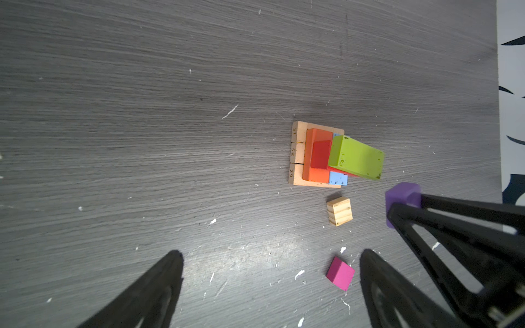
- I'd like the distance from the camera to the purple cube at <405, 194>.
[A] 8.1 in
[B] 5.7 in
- [B] 5.7 in
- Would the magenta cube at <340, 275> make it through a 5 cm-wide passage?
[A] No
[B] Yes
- [B] Yes
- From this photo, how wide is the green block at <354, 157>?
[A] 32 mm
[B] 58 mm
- [A] 32 mm
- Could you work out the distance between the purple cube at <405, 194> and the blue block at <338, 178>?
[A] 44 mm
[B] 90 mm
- [B] 90 mm
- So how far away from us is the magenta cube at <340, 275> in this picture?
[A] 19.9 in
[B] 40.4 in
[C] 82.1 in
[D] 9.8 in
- [D] 9.8 in
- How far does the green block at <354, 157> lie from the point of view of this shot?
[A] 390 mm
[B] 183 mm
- [B] 183 mm
